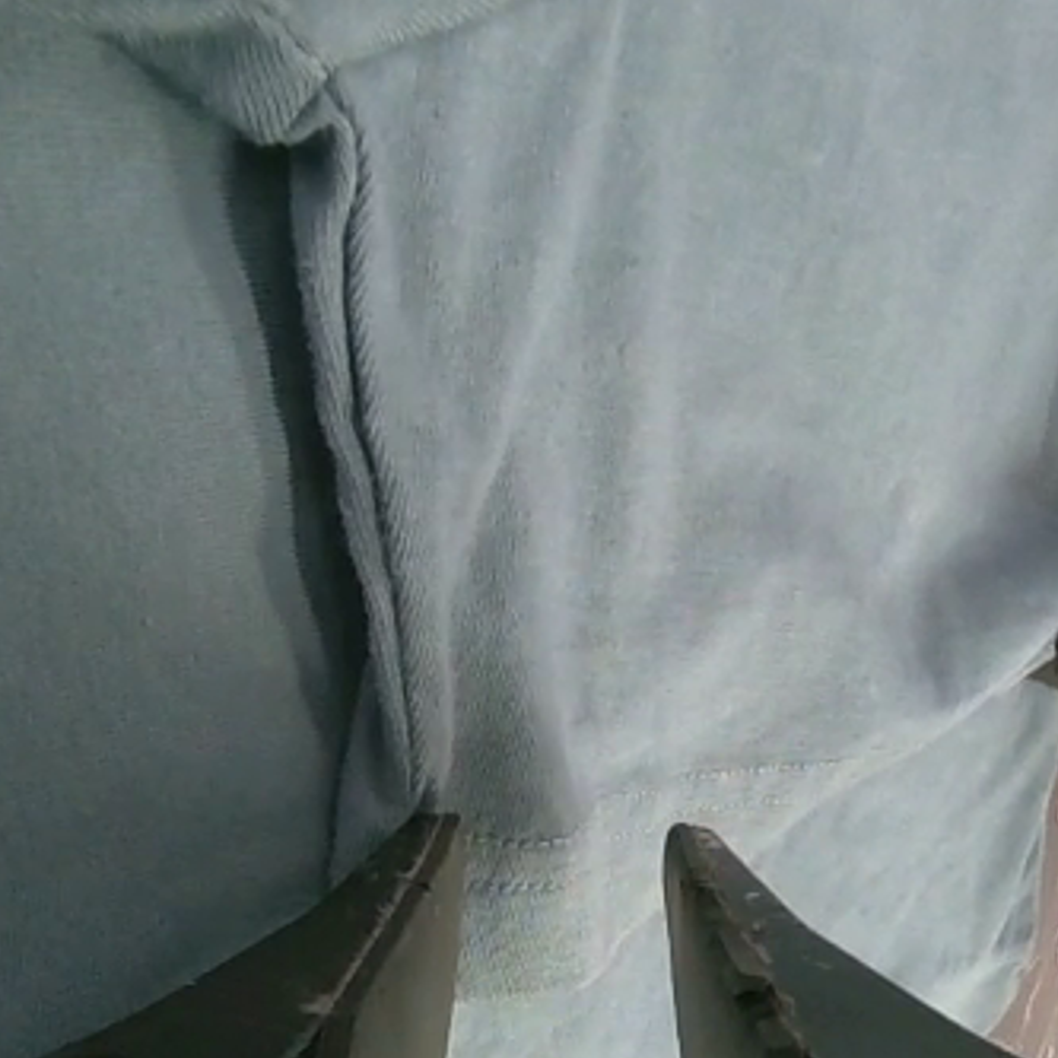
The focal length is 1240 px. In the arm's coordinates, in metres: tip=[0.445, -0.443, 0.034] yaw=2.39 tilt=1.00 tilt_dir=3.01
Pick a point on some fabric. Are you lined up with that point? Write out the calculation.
Fabric: at (195, 398)
Where the gripper would land if lowered straight down: (507, 830)
Error right in the image ≈ -0.036 m
Error up in the image ≈ 0.056 m
Image right, in the arm's axes = (cos(yaw), sin(yaw)) = (cos(2.39), sin(2.39)) = (-0.731, 0.683)
Image up, in the arm's axes = (-sin(yaw), cos(yaw)) = (-0.683, -0.731)
Move = error right × image right + error up × image up = -0.036 × (-0.731, 0.683) + 0.056 × (-0.683, -0.731) = (-0.012, -0.066) m
New position = tip + move = (0.445, -0.443) + (-0.012, -0.066) = (0.433, -0.509) m
Length of the move = √((-0.012)² + (-0.066)²) = 0.067 m
Lined up (within 0.02 m)? 0.067 ≥ 0.02, so no
